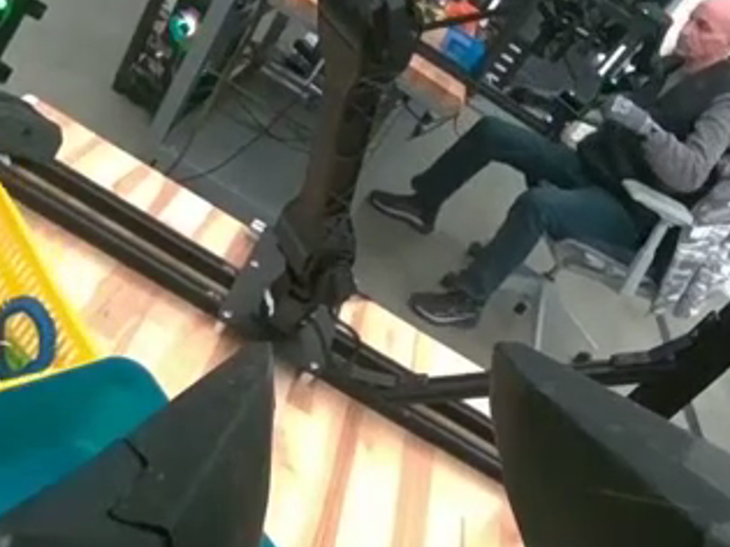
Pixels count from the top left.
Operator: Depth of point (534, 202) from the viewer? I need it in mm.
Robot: 2357 mm
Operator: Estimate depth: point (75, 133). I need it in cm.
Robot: 90.6 cm
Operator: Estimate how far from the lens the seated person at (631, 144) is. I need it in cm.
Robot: 225.6 cm
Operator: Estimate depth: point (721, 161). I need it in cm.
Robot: 216.0 cm
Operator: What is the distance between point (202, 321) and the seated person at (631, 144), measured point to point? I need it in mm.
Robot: 1806 mm
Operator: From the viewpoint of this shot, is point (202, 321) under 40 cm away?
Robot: no
